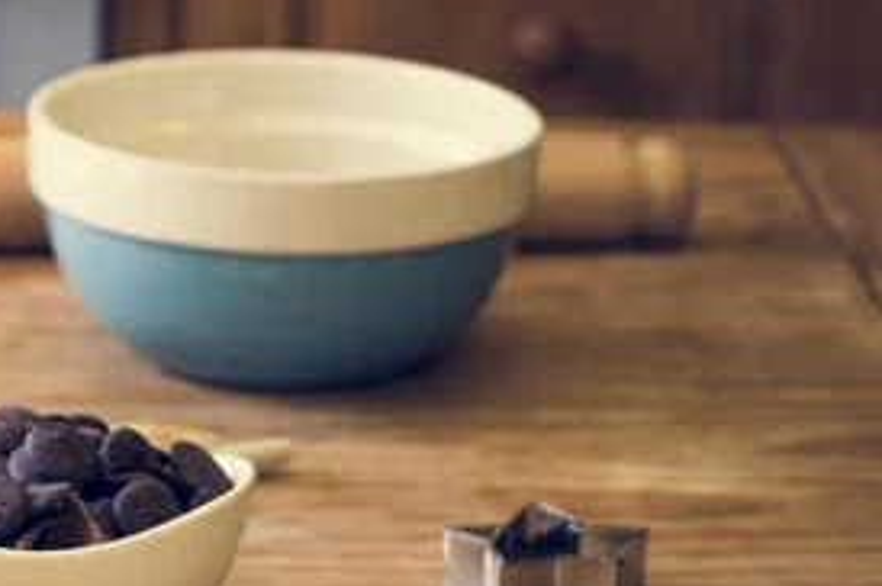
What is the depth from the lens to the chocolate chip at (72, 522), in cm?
134.7
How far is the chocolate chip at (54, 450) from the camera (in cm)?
135.4
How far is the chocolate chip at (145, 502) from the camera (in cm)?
134.4
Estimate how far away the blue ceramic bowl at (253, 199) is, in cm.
161.8
